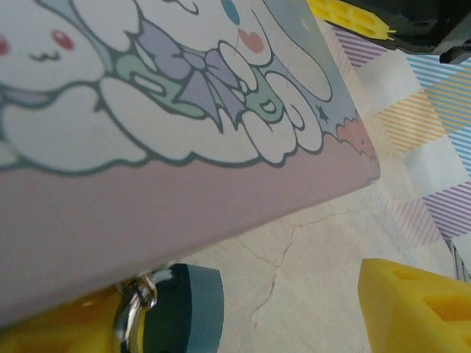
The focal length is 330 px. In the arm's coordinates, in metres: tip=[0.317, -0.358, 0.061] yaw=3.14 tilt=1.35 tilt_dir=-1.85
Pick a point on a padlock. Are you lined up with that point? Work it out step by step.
Padlock: at (186, 315)
Spot straight below the gripper: (168, 309)
Error right in the image: about -0.015 m, ignoring height (the point only appears right of the landing spot because of the viewpoint)
Error up in the image: about -0.011 m
Image right, in the arm's axes = (cos(yaw), sin(yaw)) = (cos(3.14), sin(3.14)) = (-1.000, 0.002)
Image up, in the arm's axes = (-sin(yaw), cos(yaw)) = (-0.002, -1.000)
Move = error right * image right + error up * image up = -0.015 * (-1.000, 0.002) + (-0.011) * (-0.002, -1.000) = (0.015, 0.011) m
New position = tip + move = (0.317, -0.358) + (0.015, 0.011) = (0.332, -0.347) m
Distance to move = sqrt(0.015^2 + 0.011^2) = 0.019 m
Lined up (within 0.02 m)? 0.019 < 0.02, so yes
